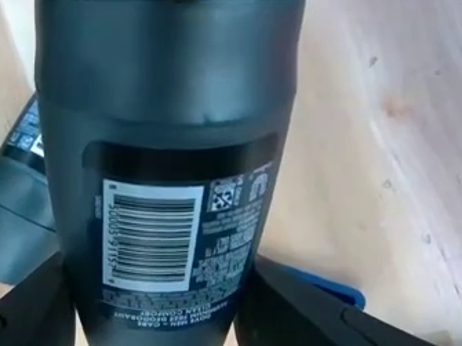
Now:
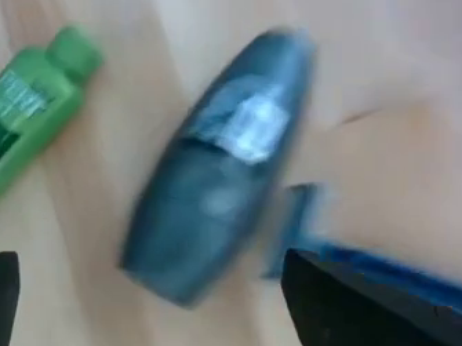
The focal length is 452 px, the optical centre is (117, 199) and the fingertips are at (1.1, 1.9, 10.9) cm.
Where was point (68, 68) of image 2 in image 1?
out of view
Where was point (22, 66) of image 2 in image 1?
out of view
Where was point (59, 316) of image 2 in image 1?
out of view
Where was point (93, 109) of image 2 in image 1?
out of view
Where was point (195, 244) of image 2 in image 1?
[15, 241]
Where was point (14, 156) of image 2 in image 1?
out of view
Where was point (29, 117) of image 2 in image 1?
out of view
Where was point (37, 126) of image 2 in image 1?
out of view
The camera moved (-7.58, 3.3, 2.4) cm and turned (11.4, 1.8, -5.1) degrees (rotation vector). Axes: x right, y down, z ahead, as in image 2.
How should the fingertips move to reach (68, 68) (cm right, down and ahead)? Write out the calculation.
In image 1: out of view, so can't triangulate
Estimated depth ≈ 19.6 cm
Right of the camera = (x - centre x) · depth / focal length = (68 - 117) · 19.6 / 452 = -2.1 cm
Down from the camera = (y - centre y) · depth / focal length = (68 - 199) · 19.6 / 452 = -5.7 cm
Offset = (right, down, depth) - fingertips = (-2.1, -5.7, 19.6) - (1.1, 1.9, 10.9) = (-3.2, -7.6, 8.7) cm
Between the fingers? no
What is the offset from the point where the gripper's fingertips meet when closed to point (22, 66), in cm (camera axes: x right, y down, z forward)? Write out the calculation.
In image 1: out of view, so can't triangulate
Estimated depth ≈ 19.4 cm
Right of the camera = (x - centre x) · depth / focal length = (22 - 117) · 19.4 / 452 = -4.1 cm
Down from the camera = (y - centre y) · depth / focal length = (66 - 199) · 19.4 / 452 = -5.7 cm
Offset = (right, down, depth) - fingertips = (-4.1, -5.7, 19.4) - (1.1, 1.9, 10.9) = (-5.2, -7.6, 8.5) cm
Between the fingers? no
